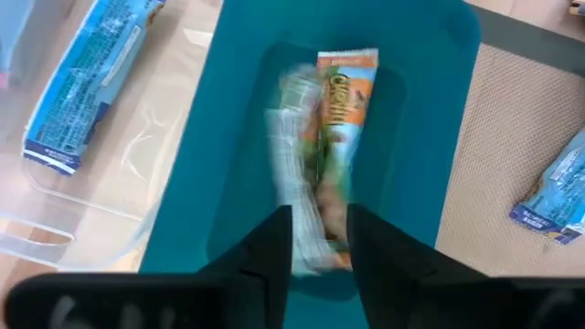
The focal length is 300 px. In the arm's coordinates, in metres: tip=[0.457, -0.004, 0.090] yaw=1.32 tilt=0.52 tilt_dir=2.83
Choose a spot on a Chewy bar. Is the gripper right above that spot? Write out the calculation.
Chewy bar: at (86, 82)
Where the gripper would land: (308, 219)
Gap right in the image ≈ -0.141 m
Gap up in the image ≈ 0.086 m
Image right, in the arm's axes = (cos(yaw), sin(yaw)) = (cos(1.32), sin(1.32)) = (0.248, 0.969)
Image up, in the arm's axes = (-sin(yaw), cos(yaw)) = (-0.969, 0.248)
Move = gap right × image right + gap up × image up = -0.141 × (0.248, 0.969) + 0.086 × (-0.969, 0.248) = (-0.118, -0.115) m
Goal = tip + move = (0.457, -0.004) + (-0.118, -0.115) = (0.339, -0.119) m
Distance to move = √((-0.118)² + (-0.115)²) = 0.165 m
Lined up (within 0.02 m)? 0.165 ≥ 0.02, so no
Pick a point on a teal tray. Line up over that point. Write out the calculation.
Teal tray: at (272, 33)
Where the gripper would land: (308, 219)
Gap right in the image ≈ -0.022 m
Gap up in the image ≈ 0.119 m
Image right, in the arm's axes = (cos(yaw), sin(yaw)) = (cos(1.32), sin(1.32)) = (0.248, 0.969)
Image up, in the arm's axes = (-sin(yaw), cos(yaw)) = (-0.969, 0.248)
Move = gap right × image right + gap up × image up = -0.022 × (0.248, 0.969) + 0.119 × (-0.969, 0.248) = (-0.121, 0.008) m
Goal = tip + move = (0.457, -0.004) + (-0.121, 0.008) = (0.336, 0.004) m
Distance to move = √((-0.121)² + 0.008²) = 0.121 m
Lined up before moving (within 0.02 m)? 0.121 ≥ 0.02, so no
